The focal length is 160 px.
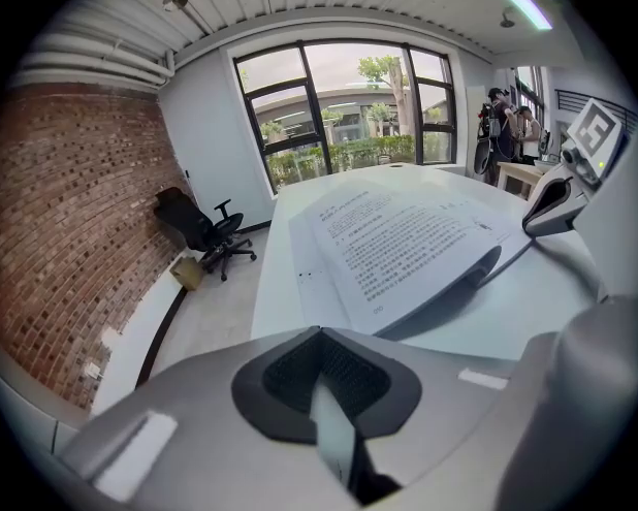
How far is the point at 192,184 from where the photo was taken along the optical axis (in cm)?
179.9

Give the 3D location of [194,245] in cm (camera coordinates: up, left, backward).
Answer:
(10.2, 128.6, -135.7)

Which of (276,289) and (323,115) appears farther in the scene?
(323,115)

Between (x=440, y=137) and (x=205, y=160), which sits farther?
(x=440, y=137)

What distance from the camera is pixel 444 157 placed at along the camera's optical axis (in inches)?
89.10

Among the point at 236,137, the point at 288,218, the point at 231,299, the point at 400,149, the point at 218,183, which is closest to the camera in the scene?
the point at 288,218

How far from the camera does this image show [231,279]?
152.2 cm

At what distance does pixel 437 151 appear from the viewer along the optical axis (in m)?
2.192

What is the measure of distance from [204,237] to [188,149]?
139.5cm

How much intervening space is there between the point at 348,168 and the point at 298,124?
102.7cm

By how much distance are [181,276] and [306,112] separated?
2.658 metres

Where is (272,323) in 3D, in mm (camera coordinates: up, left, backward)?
(-61, 42, -130)

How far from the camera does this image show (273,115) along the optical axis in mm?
1706

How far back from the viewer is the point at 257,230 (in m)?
2.345

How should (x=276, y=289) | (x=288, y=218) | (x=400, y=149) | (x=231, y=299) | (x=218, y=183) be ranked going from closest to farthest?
(x=276, y=289), (x=288, y=218), (x=231, y=299), (x=218, y=183), (x=400, y=149)

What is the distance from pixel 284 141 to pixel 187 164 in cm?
146.2

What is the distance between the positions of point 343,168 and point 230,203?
184.7 cm

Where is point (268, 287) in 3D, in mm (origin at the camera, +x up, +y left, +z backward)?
(-36, 56, -168)

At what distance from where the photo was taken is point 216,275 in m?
1.644

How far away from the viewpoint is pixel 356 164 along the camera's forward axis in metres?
2.293

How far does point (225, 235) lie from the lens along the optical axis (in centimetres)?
147.2

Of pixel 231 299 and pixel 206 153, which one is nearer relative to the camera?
pixel 231 299

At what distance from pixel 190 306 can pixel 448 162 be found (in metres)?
4.725
